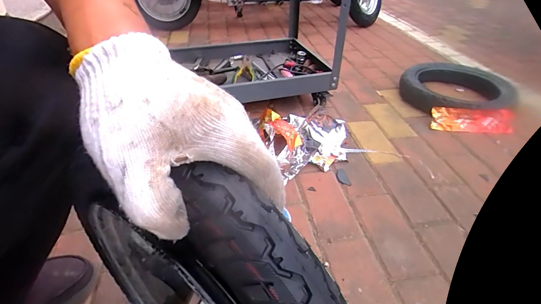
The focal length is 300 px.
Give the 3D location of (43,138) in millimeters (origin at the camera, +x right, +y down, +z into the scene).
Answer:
(-184, -11, 244)

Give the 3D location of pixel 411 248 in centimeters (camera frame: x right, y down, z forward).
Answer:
(27.4, 18.6, 58.4)

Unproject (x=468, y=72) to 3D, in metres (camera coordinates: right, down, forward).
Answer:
(0.755, -0.303, 1.148)

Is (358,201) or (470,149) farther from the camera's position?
(470,149)

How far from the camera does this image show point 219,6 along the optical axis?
2.13 meters

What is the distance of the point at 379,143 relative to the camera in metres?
0.85

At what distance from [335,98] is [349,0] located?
1205 mm

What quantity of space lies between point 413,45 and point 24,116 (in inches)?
71.52

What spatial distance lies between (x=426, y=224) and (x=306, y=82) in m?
0.50

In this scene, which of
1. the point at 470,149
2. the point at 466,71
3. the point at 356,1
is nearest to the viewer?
the point at 470,149

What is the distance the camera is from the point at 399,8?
8.177 feet

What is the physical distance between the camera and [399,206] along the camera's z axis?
2.188 ft

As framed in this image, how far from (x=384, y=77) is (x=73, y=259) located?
117.0 centimetres

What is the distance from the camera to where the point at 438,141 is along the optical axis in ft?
2.89

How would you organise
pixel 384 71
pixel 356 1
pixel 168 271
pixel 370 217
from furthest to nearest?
pixel 356 1 > pixel 384 71 > pixel 370 217 > pixel 168 271

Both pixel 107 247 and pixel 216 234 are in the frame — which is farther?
pixel 107 247

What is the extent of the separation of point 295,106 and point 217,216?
0.92 meters

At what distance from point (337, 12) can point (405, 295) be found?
76.73 inches

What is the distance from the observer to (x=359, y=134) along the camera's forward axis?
0.88 meters

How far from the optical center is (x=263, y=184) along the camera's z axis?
0.622 feet

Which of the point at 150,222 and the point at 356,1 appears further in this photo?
the point at 356,1

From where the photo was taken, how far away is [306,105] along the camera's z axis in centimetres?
104.0

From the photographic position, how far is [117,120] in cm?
15.7
